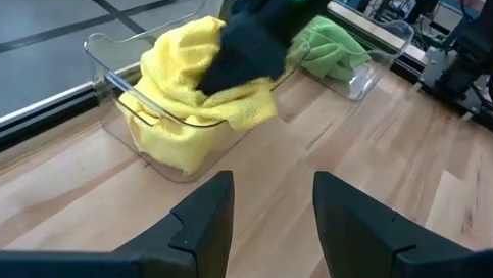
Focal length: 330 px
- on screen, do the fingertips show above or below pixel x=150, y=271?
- Above.
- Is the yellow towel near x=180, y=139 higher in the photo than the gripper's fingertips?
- Yes.
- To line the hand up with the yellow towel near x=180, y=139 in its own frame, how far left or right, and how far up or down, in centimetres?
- 7.6 cm left, 6.3 cm down.
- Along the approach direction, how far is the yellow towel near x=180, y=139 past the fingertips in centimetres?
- About 20.5 cm.
